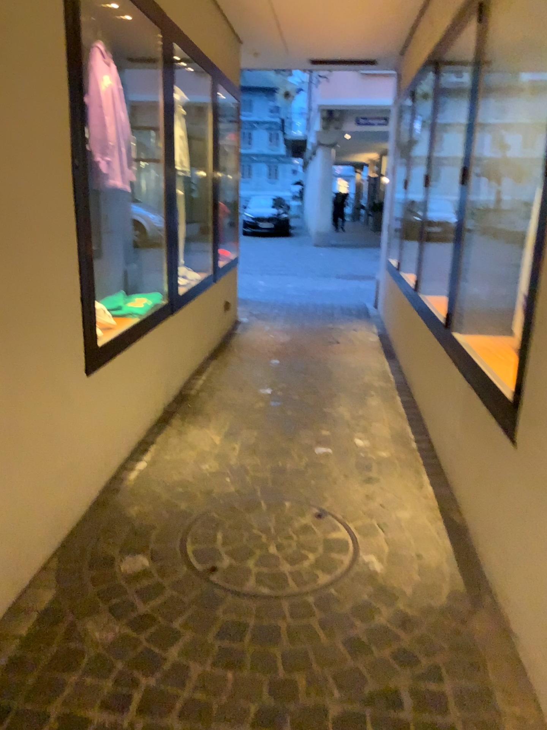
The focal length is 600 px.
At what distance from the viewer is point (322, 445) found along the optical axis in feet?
10.2

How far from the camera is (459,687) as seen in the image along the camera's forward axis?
1589mm

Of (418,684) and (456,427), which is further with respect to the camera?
(456,427)

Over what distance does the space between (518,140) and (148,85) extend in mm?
1954

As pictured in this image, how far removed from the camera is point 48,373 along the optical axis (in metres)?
2.06

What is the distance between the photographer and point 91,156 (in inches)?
117

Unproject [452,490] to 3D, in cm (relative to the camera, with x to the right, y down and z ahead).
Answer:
(75, 55, 251)

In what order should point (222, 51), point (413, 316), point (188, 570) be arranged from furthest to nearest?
point (222, 51) → point (413, 316) → point (188, 570)

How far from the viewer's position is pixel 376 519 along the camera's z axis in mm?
2416

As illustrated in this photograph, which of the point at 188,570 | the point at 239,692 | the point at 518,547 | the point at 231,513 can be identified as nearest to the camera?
the point at 239,692

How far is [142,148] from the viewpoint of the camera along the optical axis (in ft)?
11.1

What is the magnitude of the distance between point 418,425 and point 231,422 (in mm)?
1043

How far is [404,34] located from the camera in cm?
474

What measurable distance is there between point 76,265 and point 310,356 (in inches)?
104

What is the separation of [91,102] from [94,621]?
91.6 inches

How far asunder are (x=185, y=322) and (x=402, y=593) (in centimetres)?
246

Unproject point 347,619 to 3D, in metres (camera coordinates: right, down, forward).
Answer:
(0.23, 0.80, 1.84)

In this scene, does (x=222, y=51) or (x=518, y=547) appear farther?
(x=222, y=51)

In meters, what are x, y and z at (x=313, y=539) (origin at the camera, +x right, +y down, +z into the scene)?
(0.15, 0.68, 2.27)

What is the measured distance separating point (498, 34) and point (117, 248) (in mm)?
2181

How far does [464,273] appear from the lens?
2.88 m

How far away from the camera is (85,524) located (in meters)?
2.33

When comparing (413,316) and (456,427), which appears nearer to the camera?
(456,427)
